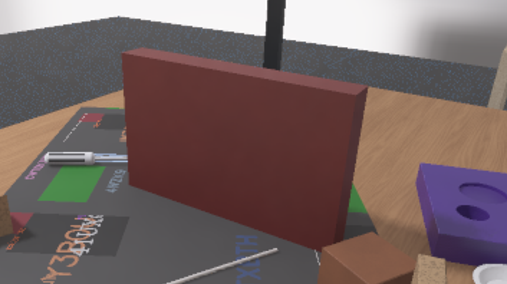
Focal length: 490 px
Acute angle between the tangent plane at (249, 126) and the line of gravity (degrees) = 0 degrees
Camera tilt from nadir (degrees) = 68 degrees
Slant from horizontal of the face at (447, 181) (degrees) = 0 degrees
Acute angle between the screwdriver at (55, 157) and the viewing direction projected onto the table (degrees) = 82 degrees
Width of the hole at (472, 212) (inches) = 1 inch
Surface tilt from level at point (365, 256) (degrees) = 0 degrees
